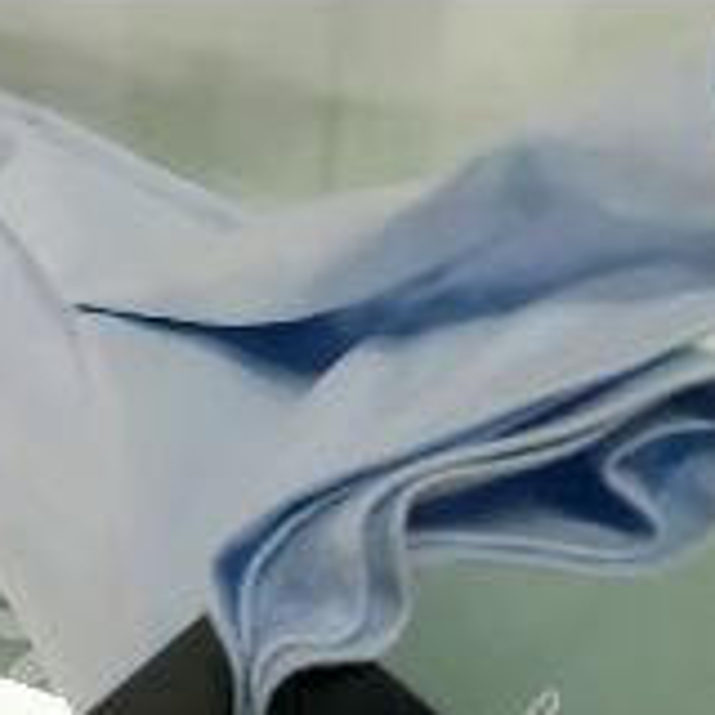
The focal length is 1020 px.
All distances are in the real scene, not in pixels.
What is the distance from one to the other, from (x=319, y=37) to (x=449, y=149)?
0.192 ft

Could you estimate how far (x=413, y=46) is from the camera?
0.337m

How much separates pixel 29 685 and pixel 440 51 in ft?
1.035

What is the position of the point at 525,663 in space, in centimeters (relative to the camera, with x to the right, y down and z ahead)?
(5.7, 10.5, 35.1)

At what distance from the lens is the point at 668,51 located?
0.310 metres

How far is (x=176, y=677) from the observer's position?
14.9cm

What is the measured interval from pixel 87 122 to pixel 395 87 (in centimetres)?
12.5

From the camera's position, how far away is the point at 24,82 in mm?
396

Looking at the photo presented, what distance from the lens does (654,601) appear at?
33.5 centimetres

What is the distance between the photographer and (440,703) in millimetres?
363

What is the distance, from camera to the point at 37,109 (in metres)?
0.397

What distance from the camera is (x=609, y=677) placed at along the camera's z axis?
341mm

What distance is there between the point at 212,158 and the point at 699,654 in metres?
0.232

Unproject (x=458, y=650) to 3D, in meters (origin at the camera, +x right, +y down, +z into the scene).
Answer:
(0.035, 0.103, 0.360)

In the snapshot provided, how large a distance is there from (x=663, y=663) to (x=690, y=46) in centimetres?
18.7

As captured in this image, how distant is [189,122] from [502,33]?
11.4 cm

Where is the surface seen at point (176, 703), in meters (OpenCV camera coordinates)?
(-0.025, 0.048, 0.139)

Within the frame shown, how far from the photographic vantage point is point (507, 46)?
32.6 centimetres
